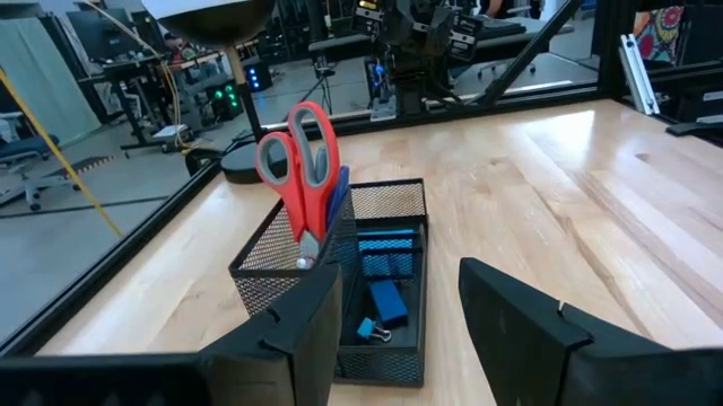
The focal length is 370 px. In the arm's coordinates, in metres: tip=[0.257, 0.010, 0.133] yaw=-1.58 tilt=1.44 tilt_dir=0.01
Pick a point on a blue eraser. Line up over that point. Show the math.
Blue eraser: pixel (390, 301)
Going straight down, the gripper lands: below the image
Error right in the image ≈ -0.011 m
Error up in the image ≈ 0.146 m
Image right, in the arm's axes = (cos(yaw), sin(yaw)) = (cos(-1.58), sin(-1.58)) = (-0.009, -1.000)
Image up, in the arm's axes = (-sin(yaw), cos(yaw)) = (1.000, -0.009)
Move = error right × image right + error up × image up = -0.011 × (-0.009, -1.000) + 0.146 × (1.000, -0.009) = (0.146, 0.010) m
Goal = tip + move = (0.257, 0.010) + (0.146, 0.010) = (0.403, 0.020) m
Distance to move = √(0.146² + 0.010²) = 0.146 m
Lined up before moving (within 0.02 m)? 0.146 ≥ 0.02, so no
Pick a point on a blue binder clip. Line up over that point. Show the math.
Blue binder clip: pixel (369, 328)
Going straight down, the gripper lands: below the image
Error right in the image ≈ -0.029 m
Error up in the image ≈ 0.120 m
Image right, in the arm's axes = (cos(yaw), sin(yaw)) = (cos(-1.58), sin(-1.58)) = (-0.009, -1.000)
Image up, in the arm's axes = (-sin(yaw), cos(yaw)) = (1.000, -0.009)
Move = error right × image right + error up × image up = -0.029 × (-0.009, -1.000) + 0.120 × (1.000, -0.009) = (0.120, 0.028) m
Goal = tip + move = (0.257, 0.010) + (0.120, 0.028) = (0.377, 0.038) m
Distance to move = √(0.120² + 0.028²) = 0.123 m
Lined up before moving (within 0.02 m)? 0.123 ≥ 0.02, so no
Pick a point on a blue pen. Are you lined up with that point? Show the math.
Blue pen: pixel (340, 195)
Going straight down, the gripper lands: below the image
Error right in the image ≈ -0.037 m
Error up in the image ≈ 0.164 m
Image right, in the arm's axes = (cos(yaw), sin(yaw)) = (cos(-1.58), sin(-1.58)) = (-0.009, -1.000)
Image up, in the arm's axes = (-sin(yaw), cos(yaw)) = (1.000, -0.009)
Move = error right × image right + error up × image up = -0.037 × (-0.009, -1.000) + 0.164 × (1.000, -0.009) = (0.164, 0.036) m
Goal = tip + move = (0.257, 0.010) + (0.164, 0.036) = (0.421, 0.046) m
Distance to move = √(0.164² + 0.036²) = 0.168 m
Lined up (within 0.02 m)? 0.168 ≥ 0.02, so no
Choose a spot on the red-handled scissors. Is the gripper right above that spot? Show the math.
Red-handled scissors: pixel (303, 169)
Going straight down, the gripper lands: below the image
Error right in the image ≈ -0.061 m
Error up in the image ≈ 0.167 m
Image right, in the arm's axes = (cos(yaw), sin(yaw)) = (cos(-1.58), sin(-1.58)) = (-0.009, -1.000)
Image up, in the arm's axes = (-sin(yaw), cos(yaw)) = (1.000, -0.009)
Move = error right × image right + error up × image up = -0.061 × (-0.009, -1.000) + 0.167 × (1.000, -0.009) = (0.168, 0.059) m
Goal = tip + move = (0.257, 0.010) + (0.168, 0.059) = (0.425, 0.069) m
Distance to move = √(0.168² + 0.059²) = 0.178 m
Lined up (within 0.02 m)? 0.178 ≥ 0.02, so no
